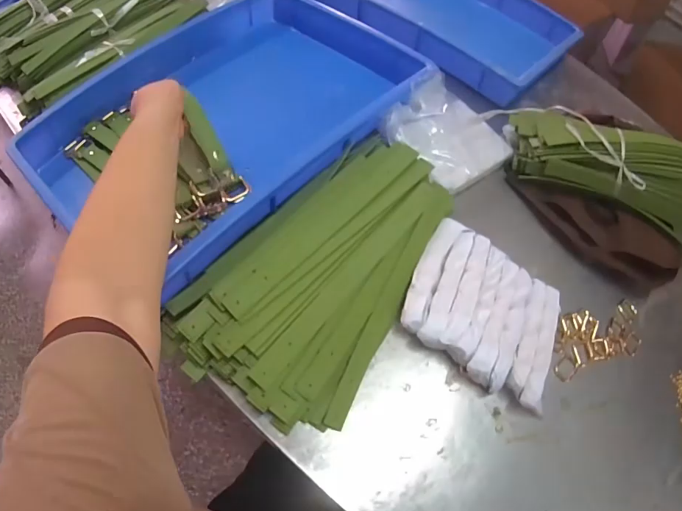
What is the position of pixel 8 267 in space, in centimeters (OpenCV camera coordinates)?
(-121.9, 1.5, 133.8)

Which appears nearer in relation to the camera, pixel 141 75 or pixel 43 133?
pixel 43 133

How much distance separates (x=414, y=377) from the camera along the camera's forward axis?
496 mm

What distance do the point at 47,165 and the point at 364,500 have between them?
0.638 meters

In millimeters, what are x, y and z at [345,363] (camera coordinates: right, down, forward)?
(5, 115, 474)

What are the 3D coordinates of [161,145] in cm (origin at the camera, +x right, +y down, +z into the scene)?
(-17.8, -11.3, 42.0)

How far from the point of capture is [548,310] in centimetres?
51.3

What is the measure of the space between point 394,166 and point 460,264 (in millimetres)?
154

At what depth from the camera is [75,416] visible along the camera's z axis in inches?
8.06

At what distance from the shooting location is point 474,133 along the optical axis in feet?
2.081

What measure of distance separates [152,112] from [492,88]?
1.849 ft

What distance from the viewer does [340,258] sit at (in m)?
0.511

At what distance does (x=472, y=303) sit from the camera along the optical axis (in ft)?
1.649

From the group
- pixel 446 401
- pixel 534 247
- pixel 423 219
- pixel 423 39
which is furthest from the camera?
pixel 423 39

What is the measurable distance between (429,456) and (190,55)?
28.22 inches

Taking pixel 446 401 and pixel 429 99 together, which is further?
pixel 429 99

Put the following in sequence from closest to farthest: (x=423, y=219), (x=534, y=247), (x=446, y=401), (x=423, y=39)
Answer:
1. (x=446, y=401)
2. (x=423, y=219)
3. (x=534, y=247)
4. (x=423, y=39)

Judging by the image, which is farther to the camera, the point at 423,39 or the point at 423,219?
the point at 423,39

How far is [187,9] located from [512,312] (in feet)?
2.307

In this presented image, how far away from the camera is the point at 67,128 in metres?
0.599

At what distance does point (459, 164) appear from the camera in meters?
0.605

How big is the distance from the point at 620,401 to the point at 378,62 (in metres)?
0.633

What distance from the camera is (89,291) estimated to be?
0.978 feet
